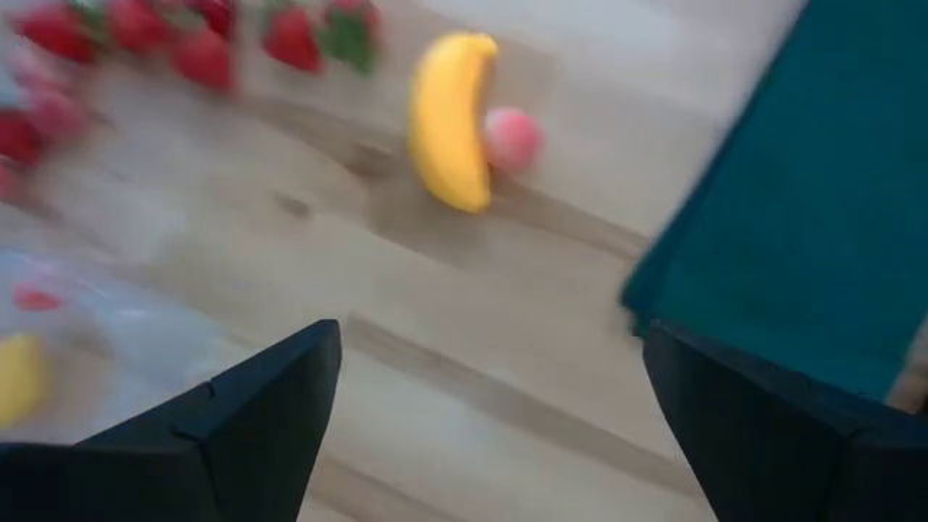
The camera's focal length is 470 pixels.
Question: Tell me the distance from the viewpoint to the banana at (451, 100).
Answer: 0.236 metres.

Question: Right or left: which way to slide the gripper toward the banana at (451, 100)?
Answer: Left.

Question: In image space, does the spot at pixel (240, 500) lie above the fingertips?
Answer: No.

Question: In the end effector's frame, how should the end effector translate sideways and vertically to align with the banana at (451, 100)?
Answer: Left: 0.016 metres, then up: 0.047 metres.

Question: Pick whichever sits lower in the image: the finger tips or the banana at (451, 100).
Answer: The finger tips.

